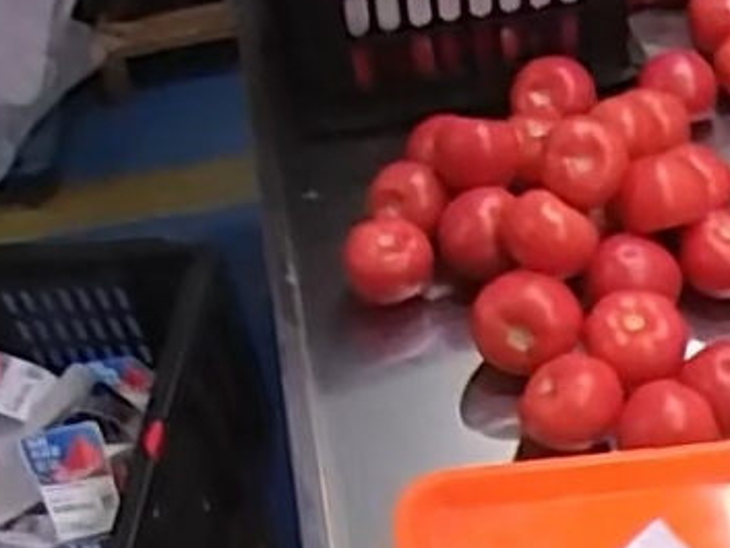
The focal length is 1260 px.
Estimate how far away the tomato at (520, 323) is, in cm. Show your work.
Opposite edges: (471, 321), (583, 321)
True span ≈ 7.9 cm
Apparent span = 583 - 471 = 112 px
Distance = focal length * true span / apparent span = 1260 * 7.9 / 112 = 88.9 cm
